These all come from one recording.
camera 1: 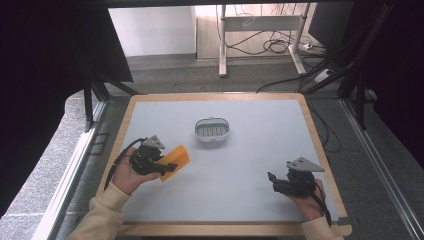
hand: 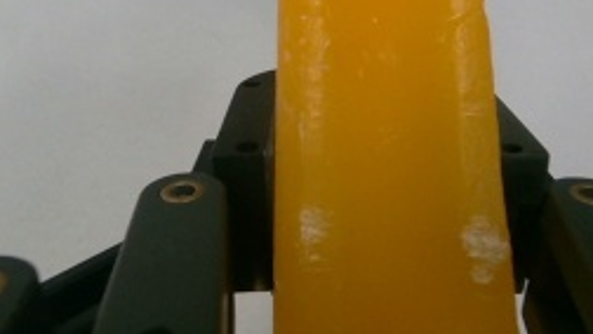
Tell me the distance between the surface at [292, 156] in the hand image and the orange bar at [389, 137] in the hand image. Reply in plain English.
They're about 15mm apart.
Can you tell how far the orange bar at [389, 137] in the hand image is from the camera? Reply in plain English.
76mm or so.
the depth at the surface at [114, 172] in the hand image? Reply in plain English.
The camera is 197mm from the surface at [114, 172] in the hand image.
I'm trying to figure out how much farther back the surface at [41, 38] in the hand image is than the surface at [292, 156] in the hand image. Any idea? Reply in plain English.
by 133mm
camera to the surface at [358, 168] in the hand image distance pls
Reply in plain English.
Depth: 75mm.
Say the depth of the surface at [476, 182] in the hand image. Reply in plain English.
Its depth is about 74mm.
